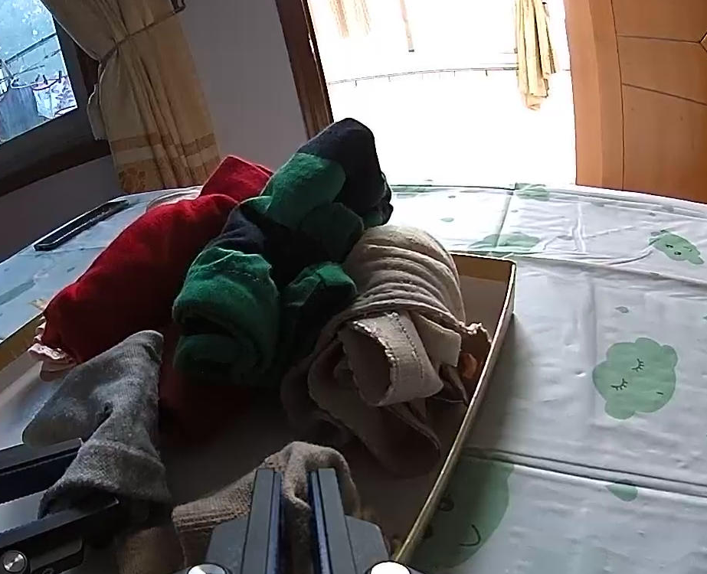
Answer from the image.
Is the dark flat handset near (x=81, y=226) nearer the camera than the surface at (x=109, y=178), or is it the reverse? dark flat handset near (x=81, y=226)
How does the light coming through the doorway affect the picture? It is so bright that the area beyond the doorway is washed out to white.
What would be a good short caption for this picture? Robot grippers reaching into a box of clothes
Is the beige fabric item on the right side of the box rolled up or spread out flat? It is rolled up into a bundle.
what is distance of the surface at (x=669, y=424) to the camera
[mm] 173
